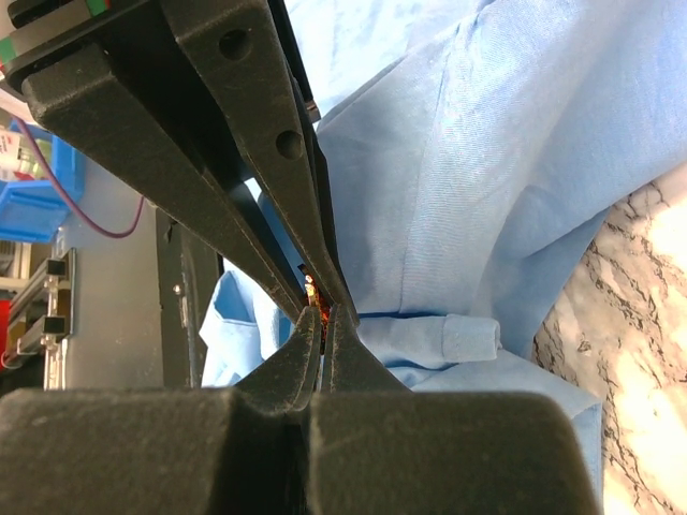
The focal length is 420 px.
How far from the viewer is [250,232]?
13.6 cm

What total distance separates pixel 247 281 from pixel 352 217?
19.8 cm

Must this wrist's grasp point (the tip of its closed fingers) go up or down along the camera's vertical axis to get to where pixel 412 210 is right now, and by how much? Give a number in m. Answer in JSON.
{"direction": "up", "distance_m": 0.039}

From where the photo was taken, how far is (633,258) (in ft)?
0.68

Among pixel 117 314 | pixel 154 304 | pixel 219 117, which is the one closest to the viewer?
pixel 219 117

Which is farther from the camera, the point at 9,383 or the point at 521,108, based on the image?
the point at 9,383

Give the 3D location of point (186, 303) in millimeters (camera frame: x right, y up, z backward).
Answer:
(-183, -50, -481)

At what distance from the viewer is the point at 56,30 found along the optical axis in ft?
0.31

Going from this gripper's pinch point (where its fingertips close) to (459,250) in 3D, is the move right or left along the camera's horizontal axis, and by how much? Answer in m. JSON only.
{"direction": "right", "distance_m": 0.052}

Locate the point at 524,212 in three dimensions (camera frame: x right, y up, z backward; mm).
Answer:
(89, 23, -210)

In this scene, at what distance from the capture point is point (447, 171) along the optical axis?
159 mm

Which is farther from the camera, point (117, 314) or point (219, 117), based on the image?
point (117, 314)

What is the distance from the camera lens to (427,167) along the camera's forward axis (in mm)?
163

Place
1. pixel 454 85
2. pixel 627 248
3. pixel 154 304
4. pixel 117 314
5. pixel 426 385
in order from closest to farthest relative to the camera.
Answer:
pixel 454 85, pixel 426 385, pixel 627 248, pixel 154 304, pixel 117 314

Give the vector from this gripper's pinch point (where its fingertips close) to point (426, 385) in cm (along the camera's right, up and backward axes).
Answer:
(4.1, -3.5, -3.4)

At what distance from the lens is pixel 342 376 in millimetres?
85

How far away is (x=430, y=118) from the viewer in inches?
6.34

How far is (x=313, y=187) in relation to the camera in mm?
135

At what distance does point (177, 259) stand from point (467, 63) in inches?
17.46

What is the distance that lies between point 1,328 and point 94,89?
3.637ft

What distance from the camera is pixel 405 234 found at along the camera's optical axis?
0.560 feet

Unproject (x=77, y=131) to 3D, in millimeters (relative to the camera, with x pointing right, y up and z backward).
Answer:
(-63, 30, -97)

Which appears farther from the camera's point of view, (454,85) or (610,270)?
(610,270)

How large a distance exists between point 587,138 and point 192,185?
169 millimetres

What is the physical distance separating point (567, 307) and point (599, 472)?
8.1cm

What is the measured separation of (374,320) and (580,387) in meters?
0.12

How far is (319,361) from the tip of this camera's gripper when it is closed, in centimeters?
5.1
